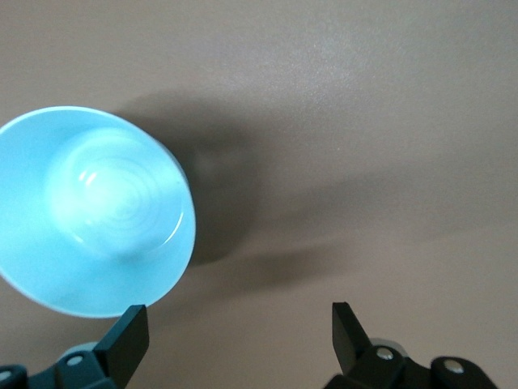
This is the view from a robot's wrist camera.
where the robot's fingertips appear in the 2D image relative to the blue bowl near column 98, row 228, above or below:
Below
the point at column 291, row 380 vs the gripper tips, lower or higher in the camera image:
Lower
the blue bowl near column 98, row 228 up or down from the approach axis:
Up
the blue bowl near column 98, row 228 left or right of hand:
Left
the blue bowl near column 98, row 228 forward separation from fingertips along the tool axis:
6.3cm
